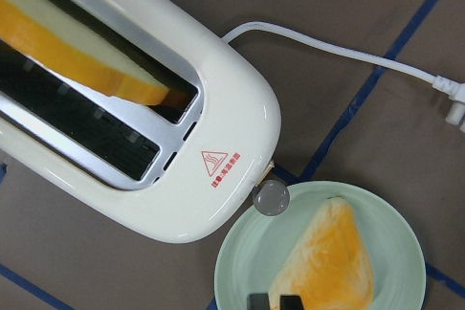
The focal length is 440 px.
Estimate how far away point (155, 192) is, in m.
0.27
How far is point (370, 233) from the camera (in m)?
0.42
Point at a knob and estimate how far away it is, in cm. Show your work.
Location: (270, 199)
Opposite edges: (253, 198), (289, 198)
Span in the image = 289 - 253 = 36 px
Actual span ~ 2.4 cm
Distance from the camera = focal length * actual span / span in the image = 440 * 2.4 / 36 = 29.3 cm
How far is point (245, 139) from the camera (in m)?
0.26
